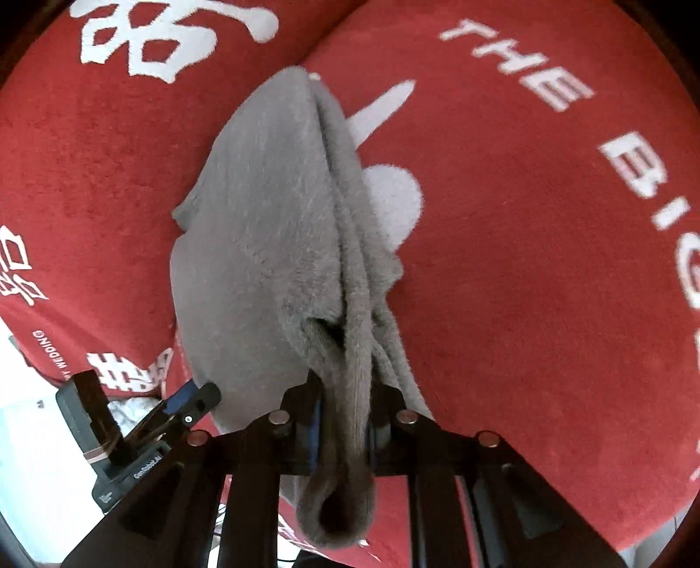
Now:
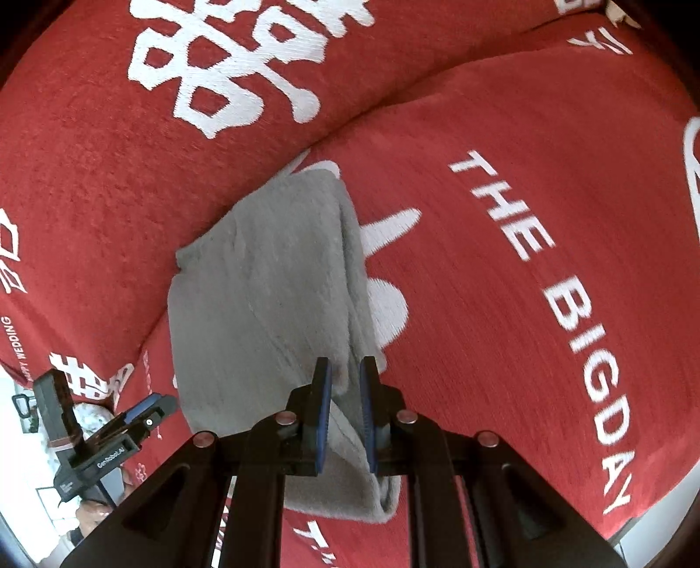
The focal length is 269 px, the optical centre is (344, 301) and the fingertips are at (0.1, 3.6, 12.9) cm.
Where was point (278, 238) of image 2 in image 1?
[248, 146]
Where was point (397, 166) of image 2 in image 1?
[379, 51]
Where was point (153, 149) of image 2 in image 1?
[119, 112]
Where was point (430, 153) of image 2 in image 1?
[415, 30]
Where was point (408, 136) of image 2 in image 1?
[387, 24]
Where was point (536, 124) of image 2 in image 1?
out of view
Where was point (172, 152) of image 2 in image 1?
[138, 109]
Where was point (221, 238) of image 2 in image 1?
[206, 179]
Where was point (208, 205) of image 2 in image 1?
[192, 153]
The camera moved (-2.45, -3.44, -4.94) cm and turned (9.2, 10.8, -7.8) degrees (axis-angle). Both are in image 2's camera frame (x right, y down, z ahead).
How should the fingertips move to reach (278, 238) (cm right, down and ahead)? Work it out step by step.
In image 1: (248, 146)
Lens distortion: too large to triangulate
Depth: about 19.1 cm
Right of the camera: about -4.9 cm
Down from the camera: about -4.6 cm
Offset = (right, down, depth) - fingertips = (-4.9, -4.6, 19.1) - (0.1, 3.6, 12.9) = (-5.0, -8.2, 6.2) cm
If I closed now, would that point be between the fingertips? no
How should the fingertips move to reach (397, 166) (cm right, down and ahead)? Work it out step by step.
In image 1: (379, 51)
Lens distortion: too large to triangulate
Depth: about 20.6 cm
Right of the camera: about 4.5 cm
Down from the camera: about -11.5 cm
Offset = (right, down, depth) - fingertips = (4.5, -11.5, 20.6) - (0.1, 3.6, 12.9) = (4.4, -15.1, 7.7) cm
If I closed now, would that point be between the fingertips? no
